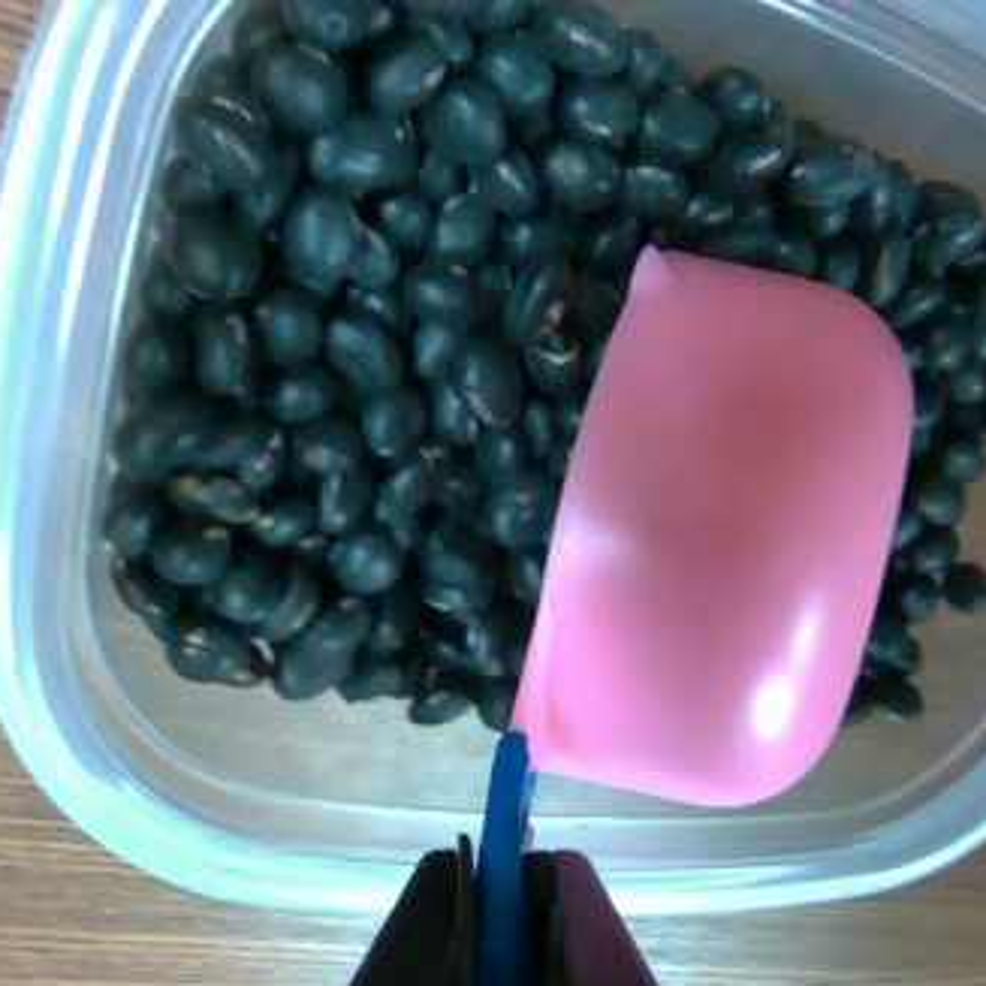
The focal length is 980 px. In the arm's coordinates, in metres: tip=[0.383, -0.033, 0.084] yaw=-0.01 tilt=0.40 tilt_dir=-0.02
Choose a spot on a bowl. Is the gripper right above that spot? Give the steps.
Bowl: pixel (269, 800)
Spot straight below the gripper: (373, 665)
Error right in the image ≈ -0.011 m
Error up in the image ≈ -0.056 m
Image right, in the arm's axes = (cos(yaw), sin(yaw)) = (cos(-0.01), sin(-0.01)) = (1.000, -0.010)
Image up, in the arm's axes = (-sin(yaw), cos(yaw)) = (0.010, 1.000)
Move = error right × image right + error up × image up = -0.011 × (1.000, -0.010) + (-0.056) × (0.010, 1.000) = (-0.012, -0.056) m
New position = tip + move = (0.383, -0.033) + (-0.012, -0.056) = (0.371, -0.089) m
Distance to move = √((-0.012)² + (-0.056)²) = 0.057 m
Lined up (within 0.02 m)? 0.057 ≥ 0.02, so no
